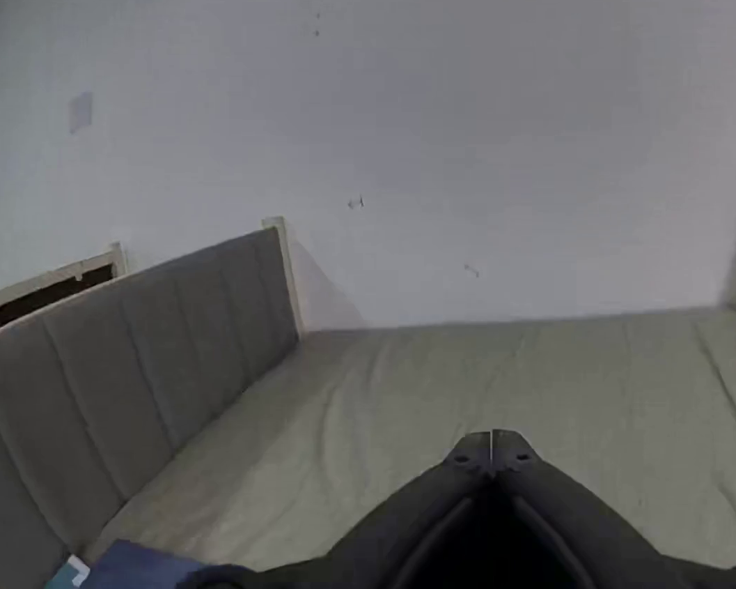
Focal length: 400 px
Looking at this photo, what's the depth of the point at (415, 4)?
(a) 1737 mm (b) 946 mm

b

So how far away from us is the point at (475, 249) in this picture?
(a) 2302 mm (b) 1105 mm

b

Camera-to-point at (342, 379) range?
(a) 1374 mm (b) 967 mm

b

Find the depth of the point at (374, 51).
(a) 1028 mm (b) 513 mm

a

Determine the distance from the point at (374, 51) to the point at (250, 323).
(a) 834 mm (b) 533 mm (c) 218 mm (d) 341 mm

a

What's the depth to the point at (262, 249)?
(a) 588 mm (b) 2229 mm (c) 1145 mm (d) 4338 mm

c

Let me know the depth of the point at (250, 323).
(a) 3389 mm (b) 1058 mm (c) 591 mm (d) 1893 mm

b

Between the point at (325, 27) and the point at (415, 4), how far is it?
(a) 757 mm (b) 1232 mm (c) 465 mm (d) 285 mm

d

